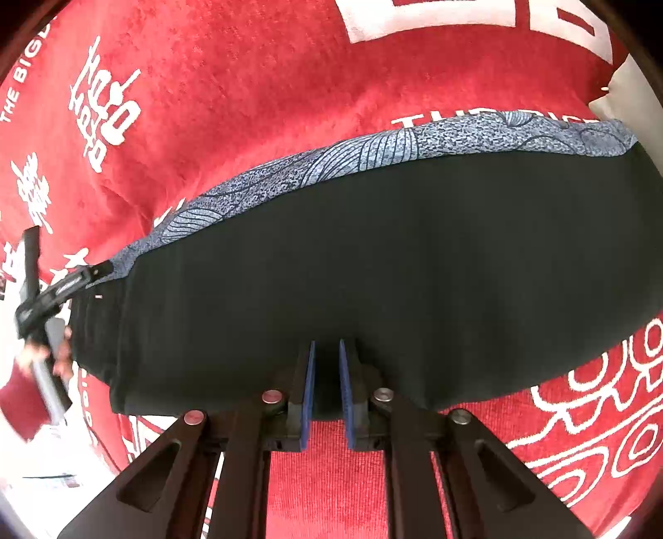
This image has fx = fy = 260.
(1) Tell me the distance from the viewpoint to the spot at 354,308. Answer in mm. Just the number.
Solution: 121
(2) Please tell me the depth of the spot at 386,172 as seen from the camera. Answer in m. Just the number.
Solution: 0.132
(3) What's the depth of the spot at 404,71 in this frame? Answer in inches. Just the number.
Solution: 6.2
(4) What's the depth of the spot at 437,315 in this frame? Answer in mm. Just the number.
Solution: 104
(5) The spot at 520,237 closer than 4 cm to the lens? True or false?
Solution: false
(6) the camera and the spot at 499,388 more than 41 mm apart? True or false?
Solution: true
